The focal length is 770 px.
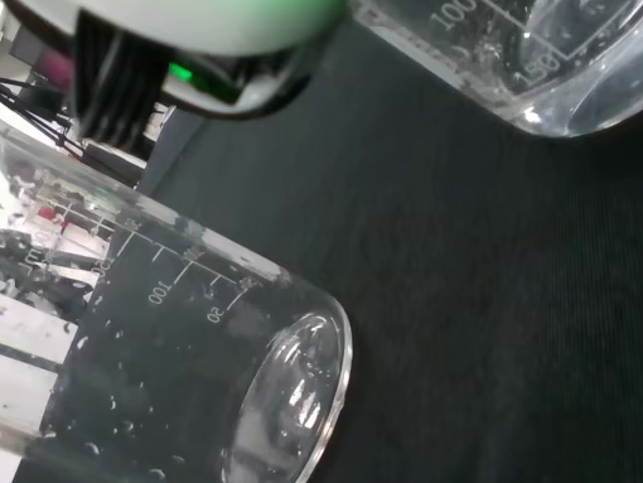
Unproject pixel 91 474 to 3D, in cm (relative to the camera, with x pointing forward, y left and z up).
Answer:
(15.9, 4.8, -4.9)

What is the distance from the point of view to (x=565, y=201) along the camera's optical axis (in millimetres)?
136

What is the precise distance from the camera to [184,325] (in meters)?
0.162

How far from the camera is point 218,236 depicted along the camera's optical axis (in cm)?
18.0

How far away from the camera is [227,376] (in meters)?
0.164

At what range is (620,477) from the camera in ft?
0.326

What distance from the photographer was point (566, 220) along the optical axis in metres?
0.134

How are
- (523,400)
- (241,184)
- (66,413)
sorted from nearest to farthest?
(523,400), (66,413), (241,184)

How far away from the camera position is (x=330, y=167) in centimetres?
25.4

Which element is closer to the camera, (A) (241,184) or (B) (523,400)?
(B) (523,400)

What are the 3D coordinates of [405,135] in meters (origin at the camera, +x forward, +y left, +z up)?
(0.212, -0.023, 0.029)

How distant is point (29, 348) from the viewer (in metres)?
0.147

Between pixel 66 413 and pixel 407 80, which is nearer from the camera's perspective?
pixel 66 413

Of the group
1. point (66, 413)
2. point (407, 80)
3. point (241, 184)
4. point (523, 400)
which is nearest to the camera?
point (523, 400)

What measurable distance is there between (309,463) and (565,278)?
2.77 inches

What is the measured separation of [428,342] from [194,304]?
0.050 m

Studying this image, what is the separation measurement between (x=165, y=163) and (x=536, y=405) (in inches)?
19.61

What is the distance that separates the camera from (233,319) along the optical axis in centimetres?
16.7

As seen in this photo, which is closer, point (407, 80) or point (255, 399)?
point (255, 399)

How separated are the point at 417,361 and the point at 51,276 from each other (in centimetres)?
7.3

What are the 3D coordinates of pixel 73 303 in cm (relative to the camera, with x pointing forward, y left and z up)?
(15.0, 4.9, -1.2)

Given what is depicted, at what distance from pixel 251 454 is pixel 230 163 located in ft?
0.803

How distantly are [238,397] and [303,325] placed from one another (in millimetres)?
23
